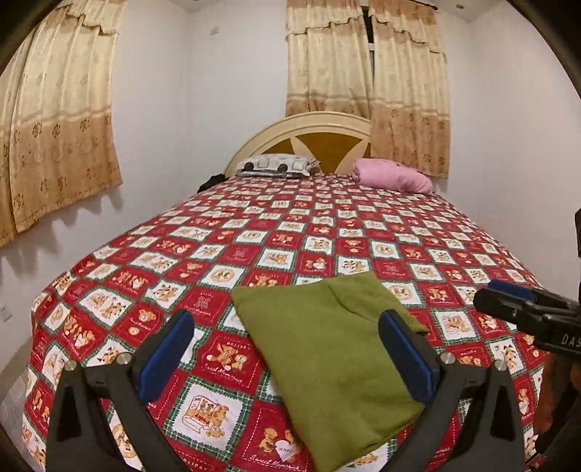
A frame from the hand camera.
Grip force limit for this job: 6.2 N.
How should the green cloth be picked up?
Pinch an edge and lift gently.
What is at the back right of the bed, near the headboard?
It is a pink pillow.
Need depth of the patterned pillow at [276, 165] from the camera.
155.2 cm
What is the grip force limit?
6.2 N
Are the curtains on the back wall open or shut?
Mostly shut, with a narrow gap.
